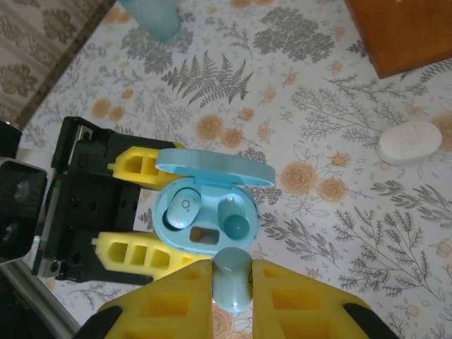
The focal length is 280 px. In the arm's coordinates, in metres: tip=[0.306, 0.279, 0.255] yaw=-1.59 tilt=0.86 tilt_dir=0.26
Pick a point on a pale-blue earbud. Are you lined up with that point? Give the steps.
Pale-blue earbud: pixel (233, 274)
Going straight down, the gripper lands at: (231, 274)
Error right in the image ≈ 0.003 m
Error up in the image ≈ 0.000 m
Image right, in the arm's axes = (cos(yaw), sin(yaw)) = (cos(-1.59), sin(-1.59)) = (-0.019, -1.000)
Image up, in the arm's axes = (-sin(yaw), cos(yaw)) = (1.000, -0.019)
Move = error right × image right + error up × image up = 0.003 × (-0.019, -1.000) + 0.000 × (1.000, -0.019) = (0.000, -0.003) m
Goal = tip + move = (0.306, 0.279) + (0.000, -0.003) = (0.306, 0.276) m
Distance to move = √(0.000² + (-0.003)²) = 0.003 m
Lined up (within 0.02 m)? 0.003 < 0.02, so yes
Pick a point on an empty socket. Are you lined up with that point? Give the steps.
Empty socket: pixel (234, 223)
Going straight down, the gripper lands at: (231, 274)
Error right in the image ≈ -0.014 m
Error up in the image ≈ 0.027 m
Image right, in the arm's axes = (cos(yaw), sin(yaw)) = (cos(-1.59), sin(-1.59)) = (-0.019, -1.000)
Image up, in the arm's axes = (-sin(yaw), cos(yaw)) = (1.000, -0.019)
Move = error right × image right + error up × image up = -0.014 × (-0.019, -1.000) + 0.027 × (1.000, -0.019) = (0.027, 0.013) m
Goal = tip + move = (0.306, 0.279) + (0.027, 0.013) = (0.333, 0.292) m
Distance to move = √(0.027² + 0.013²) = 0.030 m
Lined up (within 0.02 m)? 0.030 ≥ 0.02, so no
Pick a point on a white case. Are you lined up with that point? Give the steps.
White case: pixel (409, 141)
Going straight down, the gripper lands at: (231, 274)
Error right in the image ≈ 0.136 m
Error up in the image ≈ 0.130 m
Image right, in the arm's axes = (cos(yaw), sin(yaw)) = (cos(-1.59), sin(-1.59)) = (-0.019, -1.000)
Image up, in the arm's axes = (-sin(yaw), cos(yaw)) = (1.000, -0.019)
Move = error right × image right + error up × image up = 0.136 × (-0.019, -1.000) + 0.130 × (1.000, -0.019) = (0.127, -0.138) m
Goal = tip + move = (0.306, 0.279) + (0.127, -0.138) = (0.433, 0.141) m
Distance to move = √(0.127² + (-0.138)²) = 0.188 m
Lined up (within 0.02 m)? 0.188 ≥ 0.02, so no
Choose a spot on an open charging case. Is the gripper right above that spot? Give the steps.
Open charging case: pixel (244, 212)
Going straight down, the gripper lands at: (231, 274)
Error right in the image ≈ -0.008 m, after correcting for the viewing angle (in raw pixels, the point is right of the landing spot)
Error up in the image ≈ 0.033 m
Image right, in the arm's axes = (cos(yaw), sin(yaw)) = (cos(-1.59), sin(-1.59)) = (-0.019, -1.000)
Image up, in the arm's axes = (-sin(yaw), cos(yaw)) = (1.000, -0.019)
Move = error right × image right + error up × image up = -0.008 × (-0.019, -1.000) + 0.033 × (1.000, -0.019) = (0.033, 0.007) m
Goal = tip + move = (0.306, 0.279) + (0.033, 0.007) = (0.339, 0.286) m
Distance to move = √(0.033² + 0.007²) = 0.034 m
Lined up (within 0.02 m)? 0.034 ≥ 0.02, so no
